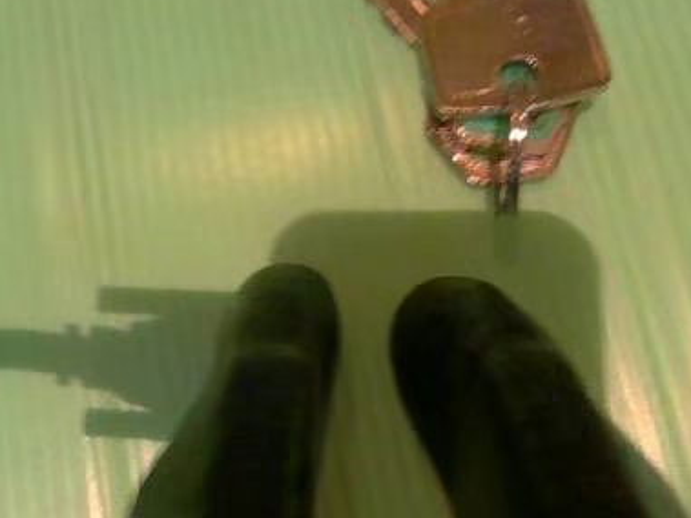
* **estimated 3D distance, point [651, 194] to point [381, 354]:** 5 cm.
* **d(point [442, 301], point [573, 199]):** 3 cm.
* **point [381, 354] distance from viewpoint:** 11 cm.
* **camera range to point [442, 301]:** 11 cm.
